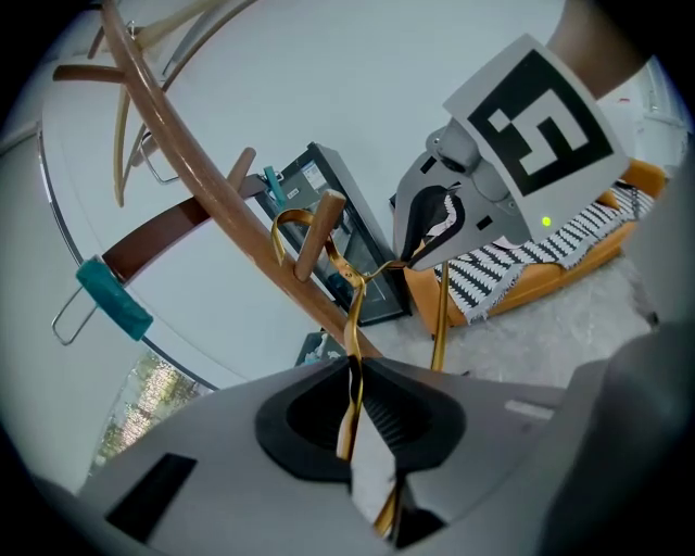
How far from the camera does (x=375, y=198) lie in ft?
3.165

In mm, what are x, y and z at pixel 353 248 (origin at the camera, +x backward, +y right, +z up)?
(-793, 16, 144)

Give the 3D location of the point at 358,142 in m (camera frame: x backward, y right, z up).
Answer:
(-0.766, 0.048, 0.757)

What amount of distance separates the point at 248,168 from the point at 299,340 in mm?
1054

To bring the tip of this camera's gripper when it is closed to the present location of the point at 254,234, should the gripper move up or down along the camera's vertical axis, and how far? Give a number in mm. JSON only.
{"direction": "up", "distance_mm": 92}

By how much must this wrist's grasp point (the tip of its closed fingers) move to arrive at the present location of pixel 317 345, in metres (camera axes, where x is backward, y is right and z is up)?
(-0.774, -0.194, -0.338)

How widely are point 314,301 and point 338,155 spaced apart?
0.937 meters

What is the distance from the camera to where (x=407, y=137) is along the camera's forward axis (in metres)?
0.704

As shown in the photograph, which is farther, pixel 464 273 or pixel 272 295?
pixel 272 295

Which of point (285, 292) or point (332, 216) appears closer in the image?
point (332, 216)

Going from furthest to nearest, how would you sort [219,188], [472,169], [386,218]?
[386,218]
[219,188]
[472,169]

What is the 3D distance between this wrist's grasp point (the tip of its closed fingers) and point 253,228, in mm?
136

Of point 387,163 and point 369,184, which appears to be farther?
point 369,184

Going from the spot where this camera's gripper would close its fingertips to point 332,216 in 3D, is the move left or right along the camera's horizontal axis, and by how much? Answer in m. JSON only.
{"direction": "left", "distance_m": 0.021}

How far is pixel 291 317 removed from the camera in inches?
40.97

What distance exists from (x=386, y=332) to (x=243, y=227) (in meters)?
1.052

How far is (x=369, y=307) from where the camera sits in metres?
1.070

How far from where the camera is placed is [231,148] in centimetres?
80.9

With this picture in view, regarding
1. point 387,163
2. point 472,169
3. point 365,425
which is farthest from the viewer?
point 387,163

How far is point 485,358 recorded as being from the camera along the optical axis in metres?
0.584

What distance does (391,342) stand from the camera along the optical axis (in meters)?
0.962

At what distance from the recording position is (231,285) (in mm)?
758

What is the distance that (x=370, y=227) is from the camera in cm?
80.1

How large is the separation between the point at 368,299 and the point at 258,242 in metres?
0.928

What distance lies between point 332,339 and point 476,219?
3.078 feet

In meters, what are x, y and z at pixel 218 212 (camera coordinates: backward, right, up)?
(-0.112, -0.111, 0.055)

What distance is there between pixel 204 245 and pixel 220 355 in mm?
552
